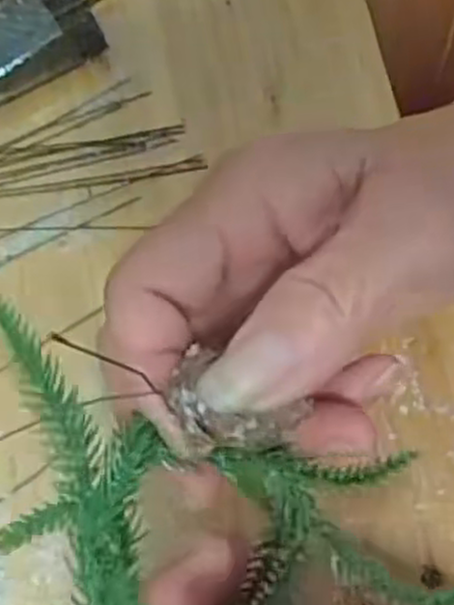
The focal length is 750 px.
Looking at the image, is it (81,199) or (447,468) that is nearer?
(447,468)

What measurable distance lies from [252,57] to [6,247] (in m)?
0.135

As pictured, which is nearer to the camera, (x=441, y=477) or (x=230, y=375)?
(x=230, y=375)

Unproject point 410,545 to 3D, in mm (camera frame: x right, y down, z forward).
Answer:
(64, 85, 261)

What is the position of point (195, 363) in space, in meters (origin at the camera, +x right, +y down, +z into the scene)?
(-0.007, 0.013, 0.168)

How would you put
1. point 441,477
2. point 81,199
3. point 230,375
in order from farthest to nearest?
1. point 81,199
2. point 441,477
3. point 230,375

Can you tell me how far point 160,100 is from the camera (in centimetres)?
32.3

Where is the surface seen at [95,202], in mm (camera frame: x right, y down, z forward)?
(-54, -42, 311)

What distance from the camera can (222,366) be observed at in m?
0.161

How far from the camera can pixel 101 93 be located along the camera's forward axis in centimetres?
32.6

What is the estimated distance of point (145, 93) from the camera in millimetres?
325

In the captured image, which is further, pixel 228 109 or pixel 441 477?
pixel 228 109

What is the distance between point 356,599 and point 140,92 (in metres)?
0.221

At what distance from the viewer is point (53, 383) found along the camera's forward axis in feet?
0.616

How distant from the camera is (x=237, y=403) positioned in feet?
0.520

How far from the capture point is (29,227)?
0.310m

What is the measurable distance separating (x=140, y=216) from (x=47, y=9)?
0.096 metres

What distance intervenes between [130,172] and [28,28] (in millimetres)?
73

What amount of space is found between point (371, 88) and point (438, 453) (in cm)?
16.0

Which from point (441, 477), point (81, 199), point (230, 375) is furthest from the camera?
point (81, 199)

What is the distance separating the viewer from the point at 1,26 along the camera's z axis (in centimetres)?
31.2

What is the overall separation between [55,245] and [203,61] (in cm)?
10.5

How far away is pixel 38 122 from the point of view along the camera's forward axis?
32.5 cm
